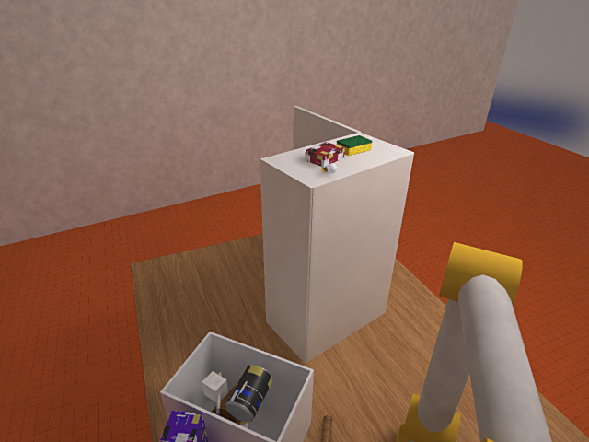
The image puts the sponge at (355, 145) at a depth of 108 cm.
A string stretched from the block at (214, 386) to the sponge at (355, 145) would measure 72 cm.
A string stretched from the can at (249, 393) to the box at (325, 154) would measure 61 cm.
The camera sees the block at (214, 386) at a depth of 96 cm.
In the comparison between the can at (249, 393) and pixel (286, 343), the closer to the camera is the can at (249, 393).
